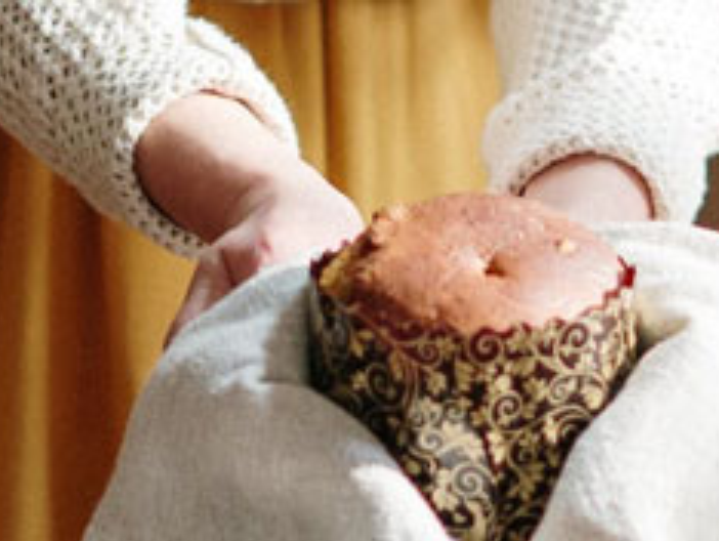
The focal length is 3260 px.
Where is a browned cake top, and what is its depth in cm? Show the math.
Pixel: (471, 265)
Edge pixels: (318, 268), (619, 262)
Span in pixels = sqrt((619 - 318)^2 + (268 - 262)^2) = 301 px
Real span ≈ 12.6 cm
Distance from the camera = focal length * real span / span in pixels = 3260 * 12.6 / 301 = 136.5 cm
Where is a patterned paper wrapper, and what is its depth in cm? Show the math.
Pixel: (477, 410)
Edge pixels: (314, 385), (588, 422)
Span in pixels = sqrt((588 - 314)^2 + (422 - 385)^2) = 276 px
Real span ≈ 11.4 cm
Distance from the camera = focal length * real span / span in pixels = 3260 * 11.4 / 276 = 134.7 cm
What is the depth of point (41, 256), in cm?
182.3
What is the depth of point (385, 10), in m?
1.88
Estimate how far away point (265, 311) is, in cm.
141.5
